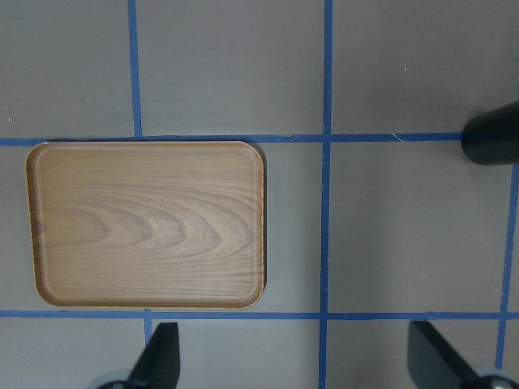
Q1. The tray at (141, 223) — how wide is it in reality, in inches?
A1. Around 12.3 inches across.

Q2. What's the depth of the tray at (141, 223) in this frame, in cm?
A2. Approximately 50.3 centimeters.

